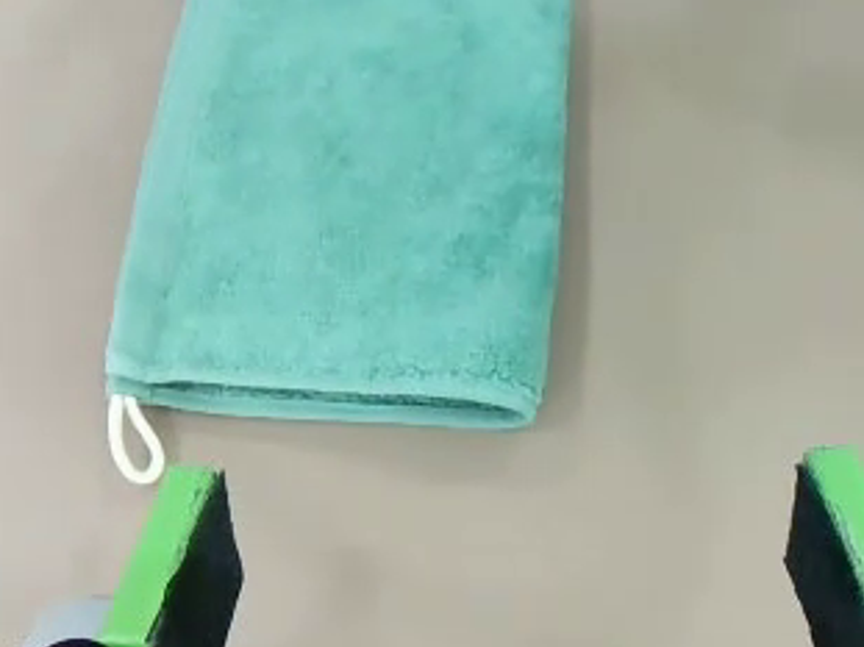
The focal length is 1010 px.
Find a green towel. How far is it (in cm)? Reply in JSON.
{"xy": [351, 215], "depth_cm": 39.8}
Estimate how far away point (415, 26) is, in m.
0.441
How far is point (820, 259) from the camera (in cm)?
39.3
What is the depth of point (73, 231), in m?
0.397
